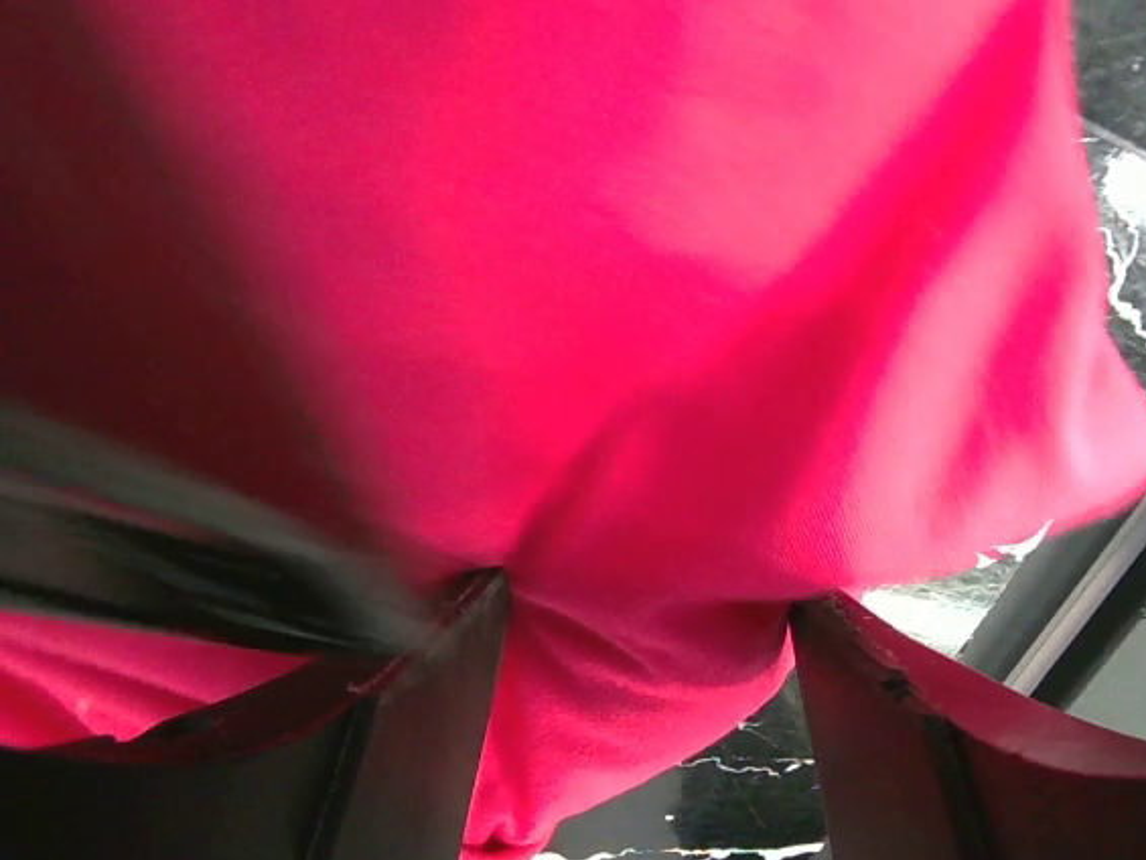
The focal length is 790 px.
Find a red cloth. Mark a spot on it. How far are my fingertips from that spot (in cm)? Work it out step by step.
Where the fingertips would meet: pixel (641, 597), depth ≈ 14.9 cm
Red cloth: pixel (686, 309), depth ≈ 13.0 cm
Ahead = object depth - fingertip depth = 13.0 - 14.9 = -1.9 cm
Right of the fingertips ≈ 0.8 cm
Down from the fingertips ≈ -5.0 cm
Straight-line distance = sqrt(ahead^2 + right^2 + down^2) = sqrt((-1.9)^2 + 0.8^2 + (-5.0)^2) = 5.4 cm
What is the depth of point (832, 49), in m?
0.114
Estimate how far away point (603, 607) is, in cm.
14.2
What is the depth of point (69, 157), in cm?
10.9
